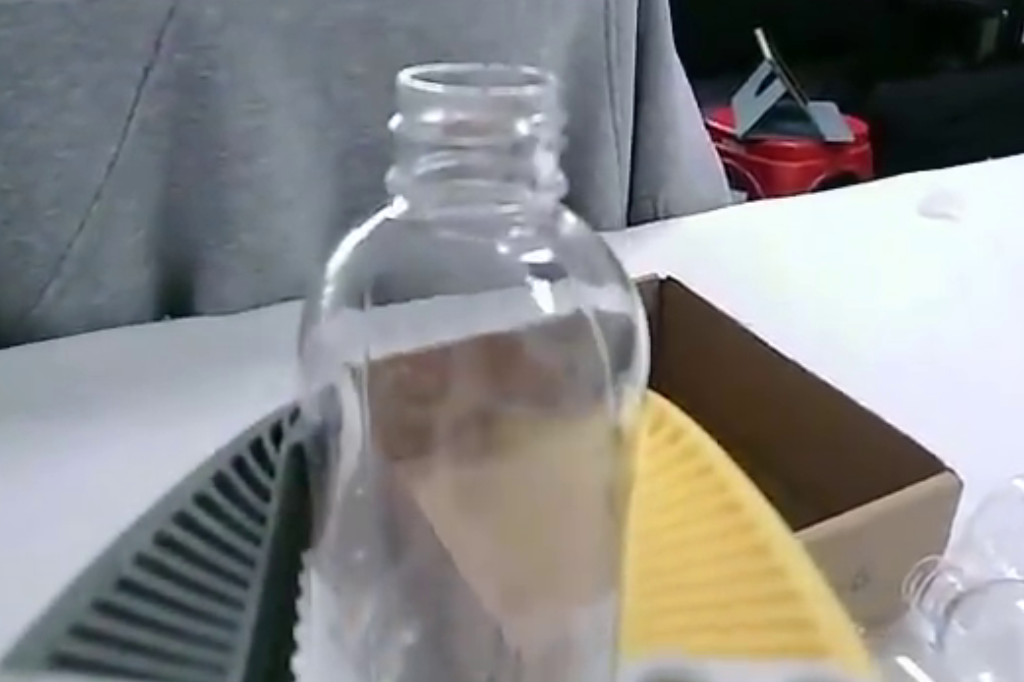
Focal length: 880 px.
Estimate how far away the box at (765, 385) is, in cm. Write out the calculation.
Real size ≈ 13.4 cm
Endpoints: (676, 282), (918, 561)
Size in the image = √((918 - 676)² + (561 - 282)²) = 369 px
Distance from the camera = focal length · real size / size in the image = 880 · 13.4 / 369 = 32.0 cm
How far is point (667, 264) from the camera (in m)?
0.514
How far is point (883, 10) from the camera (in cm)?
165.2
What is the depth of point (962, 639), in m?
0.281
